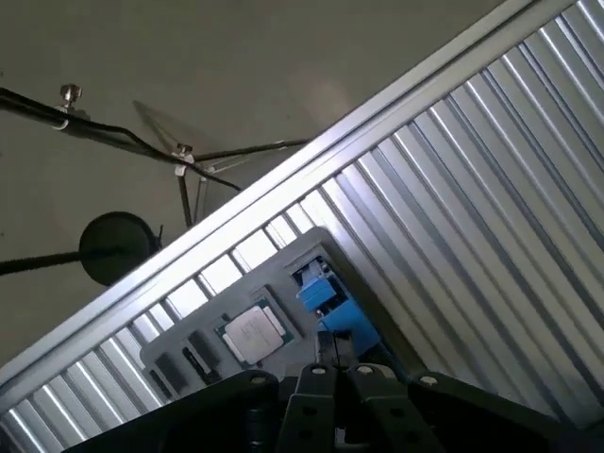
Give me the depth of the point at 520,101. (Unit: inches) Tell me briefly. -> In camera coordinates, the point at 520,101 has a depth of 13.4 inches.
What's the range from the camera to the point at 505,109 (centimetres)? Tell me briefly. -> From the lens, the point at 505,109 is about 34.1 centimetres away.
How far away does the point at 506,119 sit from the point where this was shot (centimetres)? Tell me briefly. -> The point at 506,119 lies at roughly 34.1 centimetres from the camera.
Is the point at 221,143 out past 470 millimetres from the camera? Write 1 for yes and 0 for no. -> 1
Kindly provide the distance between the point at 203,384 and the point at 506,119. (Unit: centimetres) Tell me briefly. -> The distance from the point at 203,384 to the point at 506,119 is 36.2 centimetres.
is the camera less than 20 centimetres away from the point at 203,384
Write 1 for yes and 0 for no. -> 0
